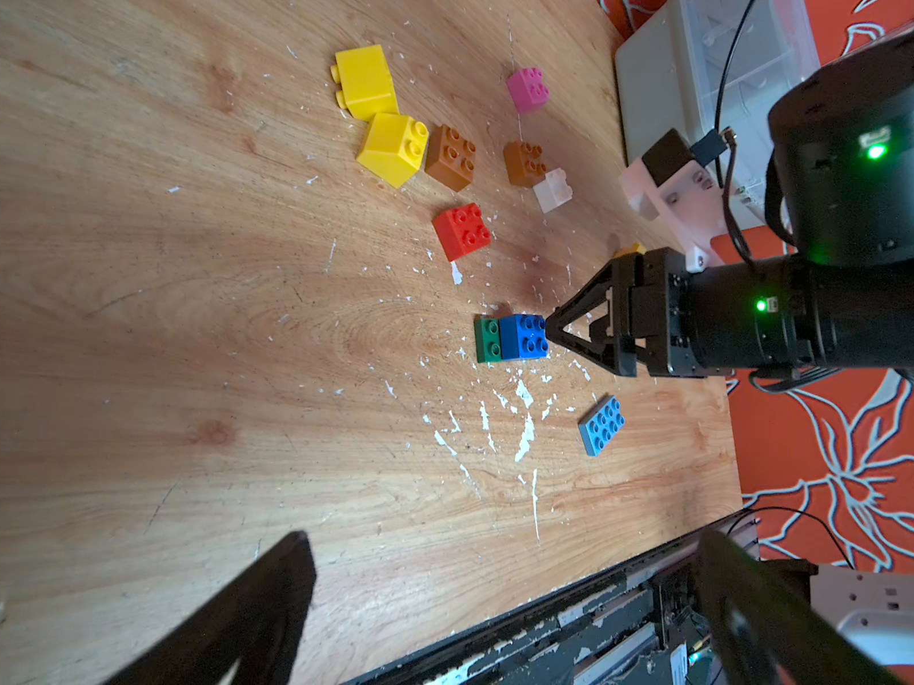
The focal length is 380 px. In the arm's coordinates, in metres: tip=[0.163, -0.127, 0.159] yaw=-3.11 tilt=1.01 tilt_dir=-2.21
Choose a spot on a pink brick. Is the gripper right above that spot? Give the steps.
Pink brick: at (526, 87)
Spot straight below the gripper: (298, 493)
Gap right in the image ≈ 0.160 m
Gap up in the image ≈ 0.333 m
Image right, in the arm's axes = (cos(yaw), sin(yaw)) = (cos(-3.11), sin(-3.11)) = (-1.000, -0.032)
Image up, in the arm's axes = (-sin(yaw), cos(yaw)) = (0.032, -1.000)
Move = gap right · image right + gap up · image up = 0.160 · (-1.000, -0.032) + 0.333 · (0.032, -1.000) = (-0.149, -0.338) m
Goal = tip + move = (0.163, -0.127) + (-0.149, -0.338) = (0.014, -0.465) m
Distance to move = √((-0.149)² + (-0.338)²) = 0.369 m
Lined up (within 0.02 m)? 0.369 ≥ 0.02, so no
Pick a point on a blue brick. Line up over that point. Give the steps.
Blue brick: at (599, 426)
Spot straight below the gripper: (298, 493)
Gap right in the image ≈ 0.272 m
Gap up in the image ≈ 0.034 m
Image right, in the arm's axes = (cos(yaw), sin(yaw)) = (cos(-3.11), sin(-3.11)) = (-1.000, -0.032)
Image up, in the arm's axes = (-sin(yaw), cos(yaw)) = (0.032, -1.000)
Move = gap right · image right + gap up · image up = 0.272 · (-1.000, -0.032) + 0.034 · (0.032, -1.000) = (-0.271, -0.043) m
Goal = tip + move = (0.163, -0.127) + (-0.271, -0.043) = (-0.108, -0.170) m
Distance to move = √((-0.271)² + (-0.043)²) = 0.274 m
Lined up before the move (within 0.02 m)? 0.274 ≥ 0.02, so no
